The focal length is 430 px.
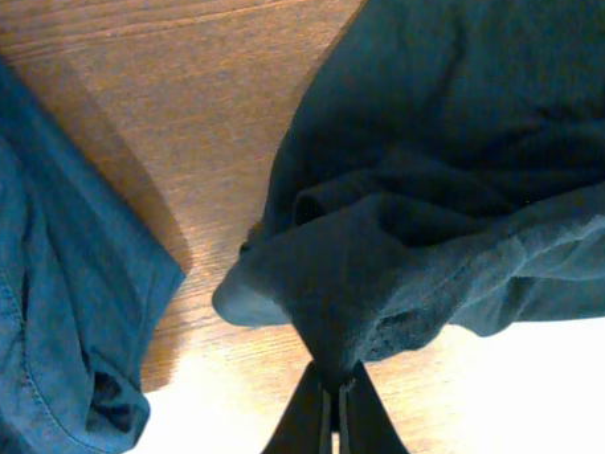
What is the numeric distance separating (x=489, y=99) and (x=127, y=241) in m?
0.204

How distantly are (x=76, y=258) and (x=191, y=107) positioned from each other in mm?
96

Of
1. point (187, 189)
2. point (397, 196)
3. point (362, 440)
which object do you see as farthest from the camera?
point (187, 189)

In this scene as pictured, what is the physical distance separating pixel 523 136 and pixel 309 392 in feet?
0.659

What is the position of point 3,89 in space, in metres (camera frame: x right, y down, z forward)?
(-0.138, -0.064, 0.211)

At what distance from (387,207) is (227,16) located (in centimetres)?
12.7

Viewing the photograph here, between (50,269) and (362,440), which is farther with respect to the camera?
(50,269)

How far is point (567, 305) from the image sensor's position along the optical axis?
239 mm

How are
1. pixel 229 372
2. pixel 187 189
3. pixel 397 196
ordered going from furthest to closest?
pixel 229 372
pixel 187 189
pixel 397 196

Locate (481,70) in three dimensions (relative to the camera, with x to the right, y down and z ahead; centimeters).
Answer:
(9.4, -8.2, 21.8)

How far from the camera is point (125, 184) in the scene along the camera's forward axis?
9.55 inches

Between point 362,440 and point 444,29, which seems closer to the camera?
point 362,440

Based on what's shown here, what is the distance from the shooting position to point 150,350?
26.2 centimetres

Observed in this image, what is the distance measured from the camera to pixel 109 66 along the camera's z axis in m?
0.231

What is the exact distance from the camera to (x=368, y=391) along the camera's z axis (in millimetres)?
76

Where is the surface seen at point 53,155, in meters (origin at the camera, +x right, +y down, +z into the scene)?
(-0.121, -0.035, 0.220)

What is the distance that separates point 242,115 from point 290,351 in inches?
5.47

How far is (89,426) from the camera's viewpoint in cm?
21.2

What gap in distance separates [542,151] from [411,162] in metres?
0.071

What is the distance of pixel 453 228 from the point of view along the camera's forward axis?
0.210m

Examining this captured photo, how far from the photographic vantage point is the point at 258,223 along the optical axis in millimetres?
245

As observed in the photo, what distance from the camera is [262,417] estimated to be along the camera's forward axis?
0.884 ft
